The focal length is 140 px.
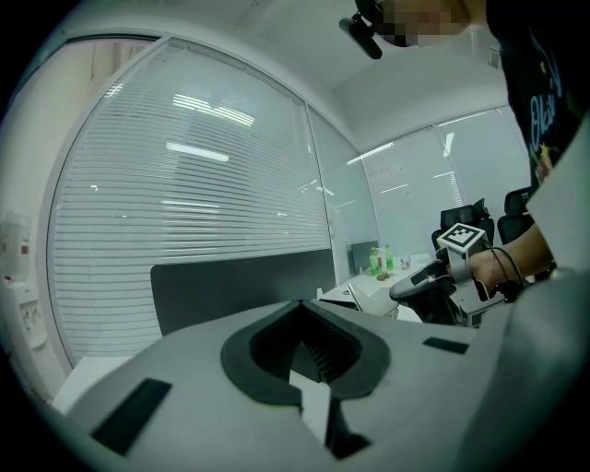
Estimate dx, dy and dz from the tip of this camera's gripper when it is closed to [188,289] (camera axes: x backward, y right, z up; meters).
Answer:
(-0.198, -0.306, -0.102)

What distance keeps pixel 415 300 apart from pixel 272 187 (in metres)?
0.636

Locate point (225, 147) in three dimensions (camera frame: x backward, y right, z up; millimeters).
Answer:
(-484, -298, 353)

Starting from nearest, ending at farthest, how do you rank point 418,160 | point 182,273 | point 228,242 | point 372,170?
point 182,273 < point 228,242 < point 418,160 < point 372,170

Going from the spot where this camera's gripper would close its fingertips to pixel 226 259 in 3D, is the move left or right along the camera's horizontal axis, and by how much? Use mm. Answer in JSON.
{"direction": "left", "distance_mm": 232}

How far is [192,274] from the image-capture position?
323mm

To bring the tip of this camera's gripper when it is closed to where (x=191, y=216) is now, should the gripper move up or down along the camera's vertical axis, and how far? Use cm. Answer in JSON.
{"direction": "up", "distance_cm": 10.7}

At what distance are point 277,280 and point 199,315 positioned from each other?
29.0cm

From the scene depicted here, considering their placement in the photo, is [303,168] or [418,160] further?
[418,160]

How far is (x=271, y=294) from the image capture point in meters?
0.490

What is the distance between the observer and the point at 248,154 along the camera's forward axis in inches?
22.01

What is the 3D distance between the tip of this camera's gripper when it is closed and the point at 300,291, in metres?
0.525

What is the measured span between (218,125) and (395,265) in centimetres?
156.8

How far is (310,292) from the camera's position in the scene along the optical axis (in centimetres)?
63.2

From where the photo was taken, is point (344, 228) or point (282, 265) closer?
point (282, 265)

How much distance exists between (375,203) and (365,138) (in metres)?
1.044

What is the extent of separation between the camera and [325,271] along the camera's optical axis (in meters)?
0.743

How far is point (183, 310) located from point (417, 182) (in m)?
2.361

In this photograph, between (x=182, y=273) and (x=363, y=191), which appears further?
(x=363, y=191)

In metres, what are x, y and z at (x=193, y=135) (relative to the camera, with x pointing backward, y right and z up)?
(-0.390, -0.397, 0.370)

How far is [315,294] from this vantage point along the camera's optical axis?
0.658m

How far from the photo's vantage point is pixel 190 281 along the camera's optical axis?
0.316 m

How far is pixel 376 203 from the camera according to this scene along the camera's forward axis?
182.6 cm

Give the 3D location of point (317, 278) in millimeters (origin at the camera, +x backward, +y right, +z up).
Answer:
(-683, 102, -233)

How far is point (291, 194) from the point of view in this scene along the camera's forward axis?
70.8cm

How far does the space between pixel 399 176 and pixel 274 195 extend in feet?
6.211

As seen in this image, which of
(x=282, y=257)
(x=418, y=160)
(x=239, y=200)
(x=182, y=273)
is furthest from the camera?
(x=418, y=160)
